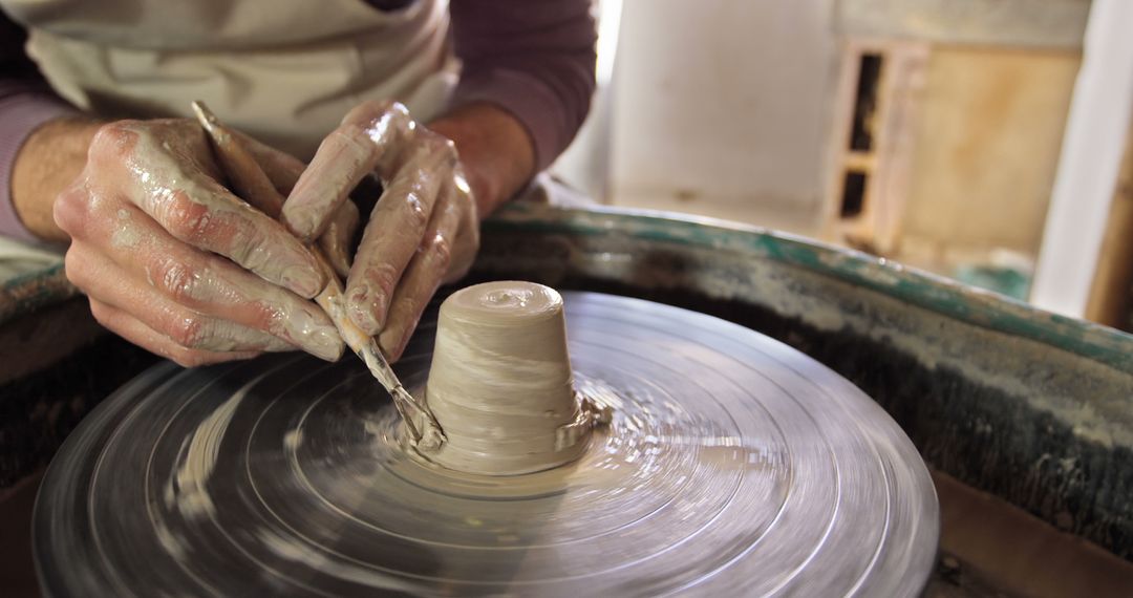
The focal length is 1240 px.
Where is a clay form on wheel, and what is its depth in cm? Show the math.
Pixel: (505, 381)
Opposite edges: (493, 283), (515, 473)
Span in the image = √((515 − 493)² + (473 − 283)²) = 191 px
Real span ≈ 7.8 cm
Distance from the camera = focal length × real span / span in the image = 1240 × 7.8 / 191 = 50.6 cm
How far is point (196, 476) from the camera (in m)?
0.498
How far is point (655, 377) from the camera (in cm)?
59.1
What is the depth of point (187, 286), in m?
0.498
